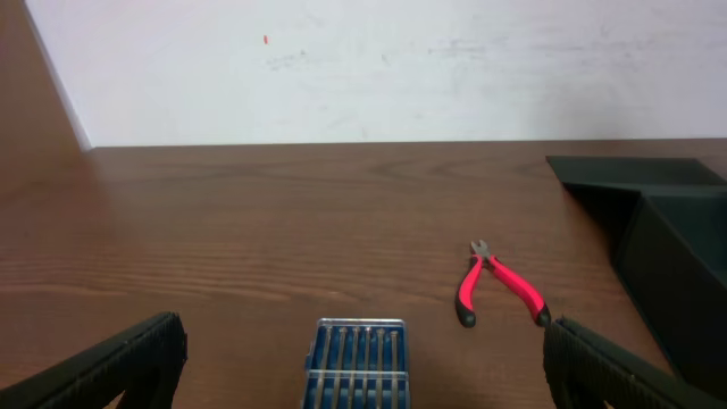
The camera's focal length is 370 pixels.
Measured left/right from the fingertips, the handle @ (462,300) sits 8.0 cm to the right.
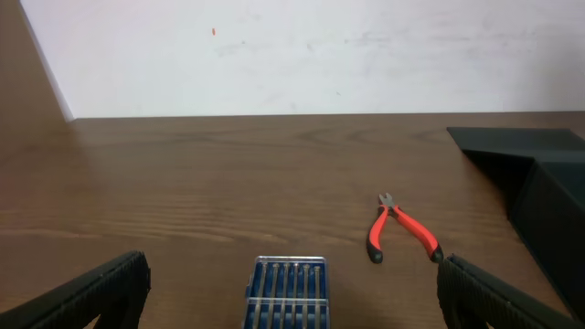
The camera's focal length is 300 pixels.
Measured left/right from the fingertips, the handle @ (372,242) sits 7.9 cm to the right.
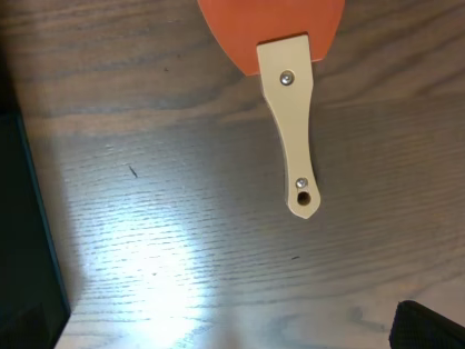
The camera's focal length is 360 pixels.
Measured left/right from the fingertips, the handle @ (283,55) sits 4.1 cm to the right.
